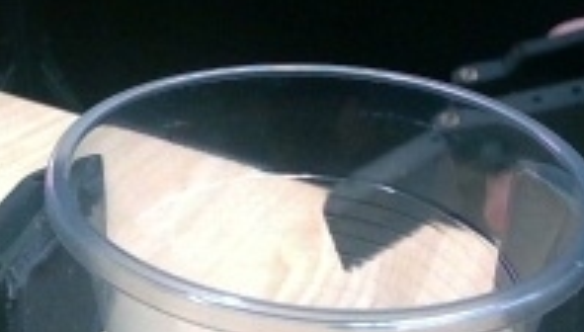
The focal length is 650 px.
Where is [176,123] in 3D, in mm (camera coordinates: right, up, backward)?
(-20, 7, -112)

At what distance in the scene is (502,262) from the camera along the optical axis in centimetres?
10.0

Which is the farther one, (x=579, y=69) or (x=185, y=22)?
(x=185, y=22)

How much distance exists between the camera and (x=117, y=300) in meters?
0.071

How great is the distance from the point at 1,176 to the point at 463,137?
397 millimetres

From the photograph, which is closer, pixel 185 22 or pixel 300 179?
pixel 300 179

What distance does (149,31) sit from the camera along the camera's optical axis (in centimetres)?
120.7

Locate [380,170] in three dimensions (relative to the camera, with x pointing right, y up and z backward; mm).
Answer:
(18, -1, -132)

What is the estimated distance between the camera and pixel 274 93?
0.415ft

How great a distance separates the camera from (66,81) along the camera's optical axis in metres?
1.379

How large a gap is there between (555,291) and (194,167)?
0.226ft

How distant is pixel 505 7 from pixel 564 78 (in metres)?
0.775

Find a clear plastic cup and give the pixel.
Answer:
[315,330]

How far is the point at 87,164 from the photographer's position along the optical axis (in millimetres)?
89

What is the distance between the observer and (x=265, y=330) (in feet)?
0.207

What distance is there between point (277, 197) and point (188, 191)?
22 millimetres

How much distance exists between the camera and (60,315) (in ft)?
0.258
